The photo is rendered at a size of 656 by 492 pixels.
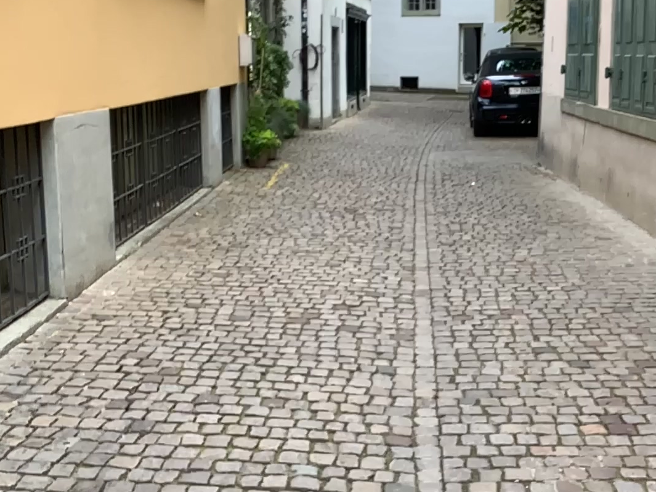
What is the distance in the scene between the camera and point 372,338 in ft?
16.3

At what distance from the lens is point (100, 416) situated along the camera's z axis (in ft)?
12.8

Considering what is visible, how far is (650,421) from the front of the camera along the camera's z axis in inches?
151

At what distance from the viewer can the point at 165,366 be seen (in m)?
4.52

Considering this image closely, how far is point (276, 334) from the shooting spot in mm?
5019

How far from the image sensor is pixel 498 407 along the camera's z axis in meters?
4.04

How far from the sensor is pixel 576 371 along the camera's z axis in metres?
4.45

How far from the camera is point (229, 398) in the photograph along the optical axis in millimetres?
4136

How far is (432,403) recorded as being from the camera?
4103 millimetres
